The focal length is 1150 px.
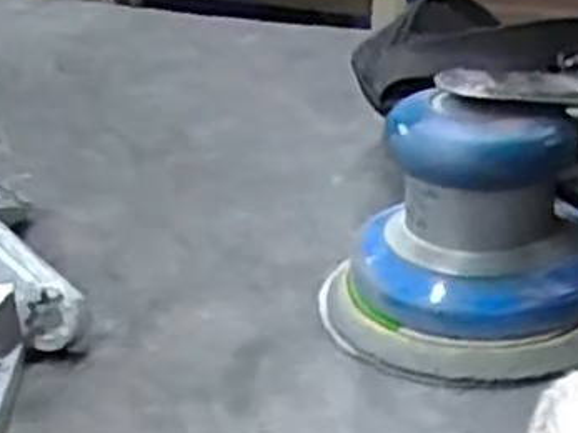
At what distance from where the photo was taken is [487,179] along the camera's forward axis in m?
0.403

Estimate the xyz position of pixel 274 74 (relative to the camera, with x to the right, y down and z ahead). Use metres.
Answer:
(-0.010, -0.092, 0.742)

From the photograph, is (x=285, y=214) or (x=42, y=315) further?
(x=285, y=214)

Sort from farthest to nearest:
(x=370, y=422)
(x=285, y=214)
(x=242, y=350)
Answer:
(x=285, y=214) > (x=242, y=350) > (x=370, y=422)

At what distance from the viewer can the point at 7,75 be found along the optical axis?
76.0 cm

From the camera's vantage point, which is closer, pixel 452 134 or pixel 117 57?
pixel 452 134

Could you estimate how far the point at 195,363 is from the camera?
1.423 ft

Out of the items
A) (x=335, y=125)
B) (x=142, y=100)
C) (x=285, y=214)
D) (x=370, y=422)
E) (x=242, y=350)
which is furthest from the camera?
(x=142, y=100)

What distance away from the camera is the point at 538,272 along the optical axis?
41.6cm

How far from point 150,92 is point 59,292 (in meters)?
0.313

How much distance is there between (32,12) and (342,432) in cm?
62.1

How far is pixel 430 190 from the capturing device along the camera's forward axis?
1.365 ft

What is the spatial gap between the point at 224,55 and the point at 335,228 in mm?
310

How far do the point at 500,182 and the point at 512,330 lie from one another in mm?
52

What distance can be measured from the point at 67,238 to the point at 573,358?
23.8cm

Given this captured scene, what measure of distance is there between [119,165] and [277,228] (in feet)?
0.387

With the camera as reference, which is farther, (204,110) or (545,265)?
(204,110)

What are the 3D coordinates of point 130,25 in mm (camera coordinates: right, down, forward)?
(-115, -139, 839)

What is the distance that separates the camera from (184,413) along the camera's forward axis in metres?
0.401

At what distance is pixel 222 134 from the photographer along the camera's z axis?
0.659 meters

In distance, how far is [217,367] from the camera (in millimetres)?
430

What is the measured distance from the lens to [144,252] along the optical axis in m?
0.515

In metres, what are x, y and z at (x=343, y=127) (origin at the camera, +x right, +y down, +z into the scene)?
(0.031, -0.050, 0.643)
